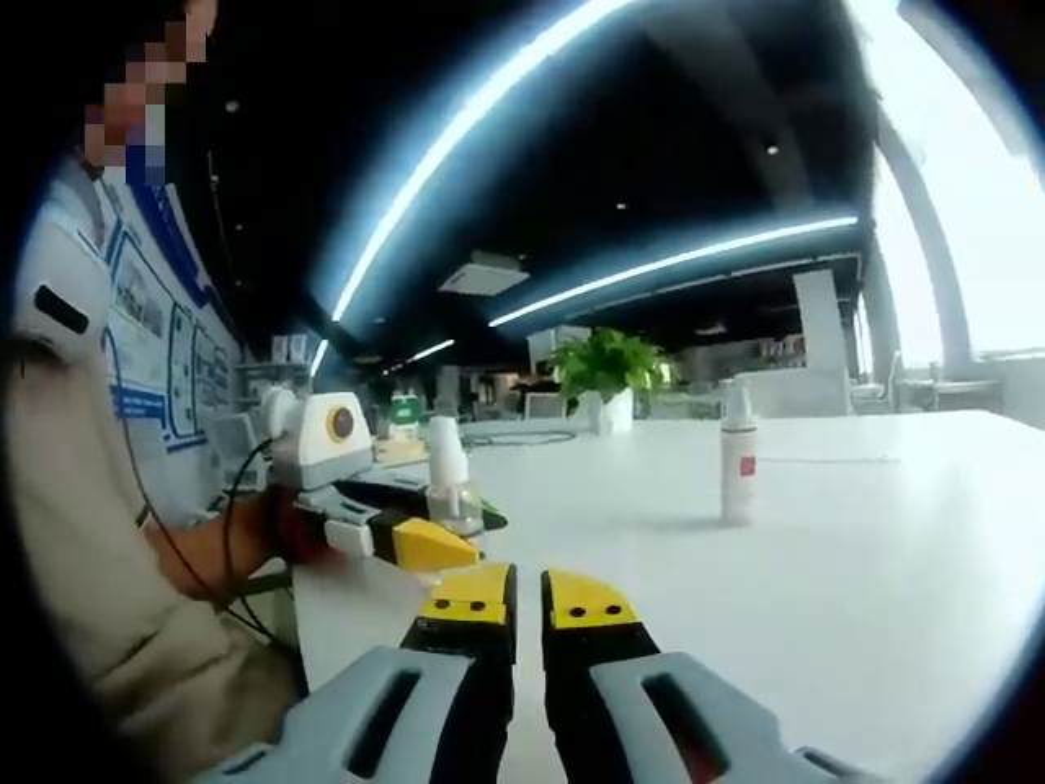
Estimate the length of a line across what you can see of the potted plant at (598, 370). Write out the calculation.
Real size ~ 24.0 cm
Opposite edges: (561, 346), (632, 393)
Size in the image = sqrt((632 - 561)**2 + (393 - 346)**2) = 85 px
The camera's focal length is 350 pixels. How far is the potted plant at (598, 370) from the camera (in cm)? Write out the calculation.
Depth = focal length * real size / size in the image = 350 * 24.0 / 85 = 98.8 cm
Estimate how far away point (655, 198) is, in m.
2.54
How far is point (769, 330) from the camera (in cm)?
386.5
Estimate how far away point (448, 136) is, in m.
1.58
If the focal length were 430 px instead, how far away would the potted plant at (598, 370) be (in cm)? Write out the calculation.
Depth = focal length * real size / size in the image = 430 * 24.0 / 85 = 121.4 cm
